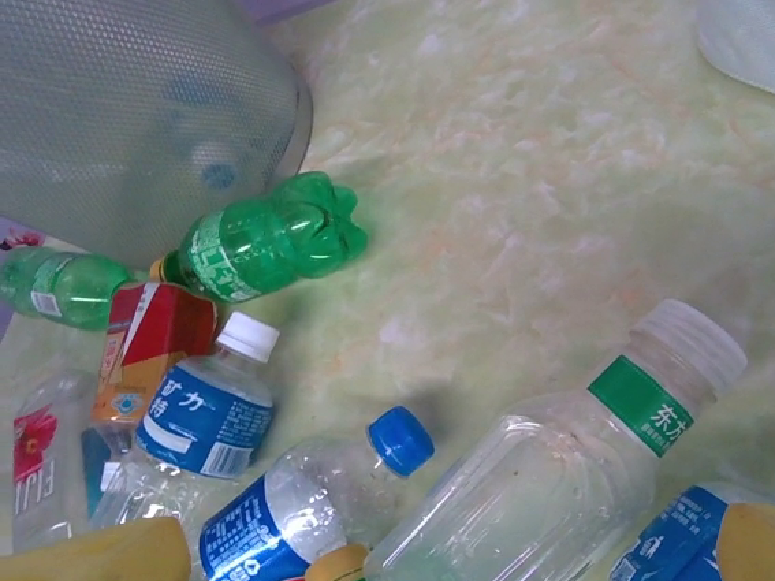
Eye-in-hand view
If the photo were rotated 90 degrees clockwise, which would be further right: the white cap at column 673, row 321 or the blue-capped bottle at column 330, row 495? Answer in JSON.
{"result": "the white cap"}
Would a robot be mistaken if it reported that the white cap at column 673, row 321 appears right of the green bottle at column 253, row 246 in the camera image? Answer in JSON.
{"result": "no"}
Suppose the wrist-camera picture is spun 180 degrees. Of the white cap at column 673, row 321 or the blue-capped bottle at column 330, row 495, which ends up closer to the image's top? Answer in JSON.
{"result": "the blue-capped bottle"}
Considering only the green bottle at column 253, row 246 and the white cap at column 673, row 321, is the green bottle at column 253, row 246 in the background or the foreground? Answer in JSON.
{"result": "the background"}
With +z pointing forward from the camera, does the green bottle at column 253, row 246 have the greater z coordinate compared with the white cap at column 673, row 321? Answer in JSON.
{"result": "yes"}
Which of the white cap at column 673, row 321 or the green bottle at column 253, row 246 could be slid right, as the camera sees it, without getting any closer to the other? Answer in JSON.
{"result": "the white cap"}
